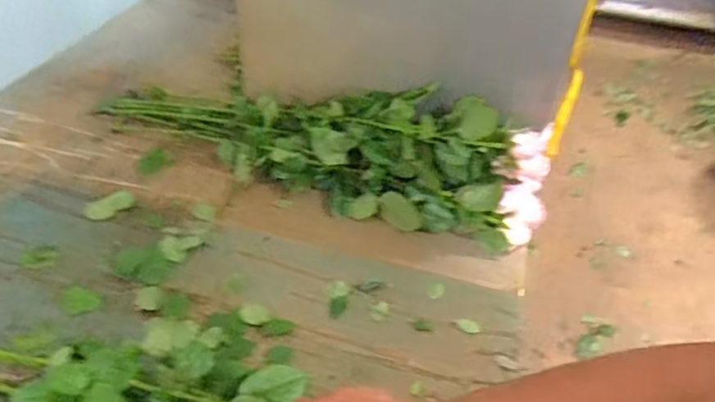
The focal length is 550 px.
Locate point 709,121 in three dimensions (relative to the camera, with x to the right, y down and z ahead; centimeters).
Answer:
(150.4, -34.1, 232.9)

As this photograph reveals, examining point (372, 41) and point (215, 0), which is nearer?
point (372, 41)

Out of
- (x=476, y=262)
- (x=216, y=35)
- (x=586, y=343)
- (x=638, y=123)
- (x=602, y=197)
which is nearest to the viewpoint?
(x=476, y=262)

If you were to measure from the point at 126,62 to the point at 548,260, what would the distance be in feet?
4.37

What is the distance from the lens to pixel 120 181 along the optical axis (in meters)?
0.84

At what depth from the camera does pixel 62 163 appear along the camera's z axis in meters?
0.85

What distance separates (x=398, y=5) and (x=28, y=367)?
63.9 cm

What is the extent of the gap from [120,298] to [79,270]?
76mm

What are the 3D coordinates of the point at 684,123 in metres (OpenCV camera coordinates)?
(1.400, -0.332, 2.336)

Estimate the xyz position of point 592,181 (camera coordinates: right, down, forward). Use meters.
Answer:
(0.874, -0.072, 2.028)

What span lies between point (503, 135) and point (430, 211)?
0.15 meters

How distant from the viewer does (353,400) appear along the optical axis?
50.1cm

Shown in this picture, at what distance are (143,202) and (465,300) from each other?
1.583ft

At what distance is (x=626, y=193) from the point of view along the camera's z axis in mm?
2009

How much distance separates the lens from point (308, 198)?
83.6 centimetres

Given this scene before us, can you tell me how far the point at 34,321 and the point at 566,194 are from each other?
5.675ft

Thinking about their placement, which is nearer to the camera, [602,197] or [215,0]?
[215,0]

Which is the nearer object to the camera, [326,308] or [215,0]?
[326,308]

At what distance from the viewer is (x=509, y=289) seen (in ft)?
2.42

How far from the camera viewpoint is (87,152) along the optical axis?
34.65 inches

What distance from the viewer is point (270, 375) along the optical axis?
1.999 feet

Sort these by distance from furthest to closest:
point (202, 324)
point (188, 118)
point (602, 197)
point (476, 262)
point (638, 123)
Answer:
point (638, 123) → point (602, 197) → point (188, 118) → point (476, 262) → point (202, 324)

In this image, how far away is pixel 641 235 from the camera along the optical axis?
1868mm
